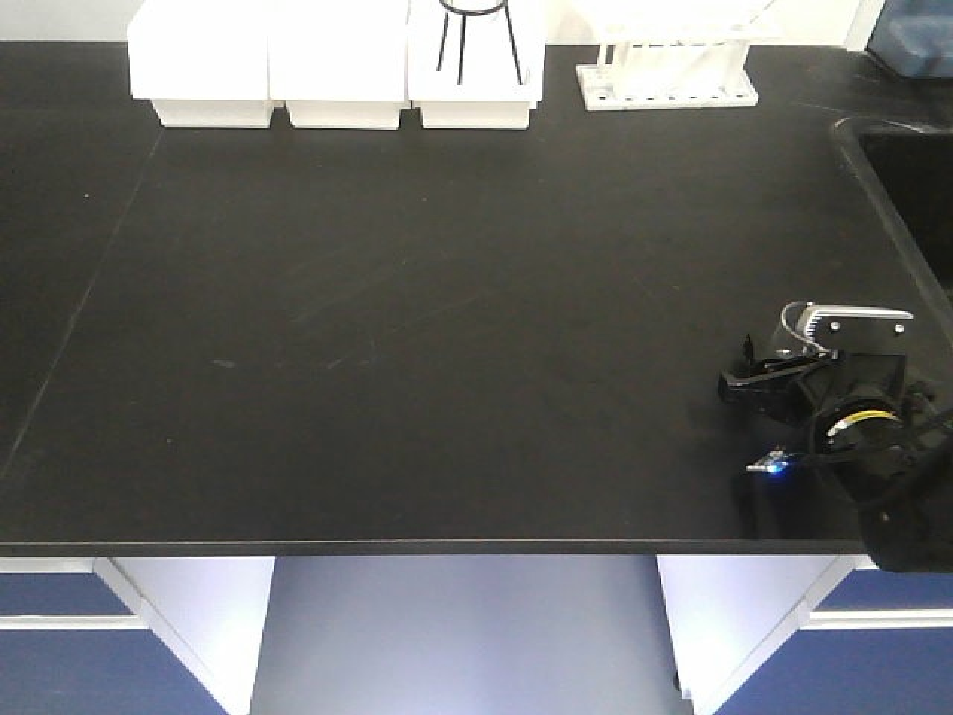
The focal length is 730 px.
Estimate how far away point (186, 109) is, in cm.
88.2
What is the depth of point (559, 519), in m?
0.57
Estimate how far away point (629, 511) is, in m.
0.57
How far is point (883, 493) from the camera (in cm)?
43.2
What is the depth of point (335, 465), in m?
0.60
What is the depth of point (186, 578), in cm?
83.9
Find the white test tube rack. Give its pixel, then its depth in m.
(667, 54), 0.921 m
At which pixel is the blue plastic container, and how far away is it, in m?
(915, 37), 0.954 m
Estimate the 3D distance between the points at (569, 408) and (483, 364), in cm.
9.0
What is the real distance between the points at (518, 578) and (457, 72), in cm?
86.9
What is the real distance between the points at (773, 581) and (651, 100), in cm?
60.3
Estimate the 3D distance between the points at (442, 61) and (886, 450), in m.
0.76
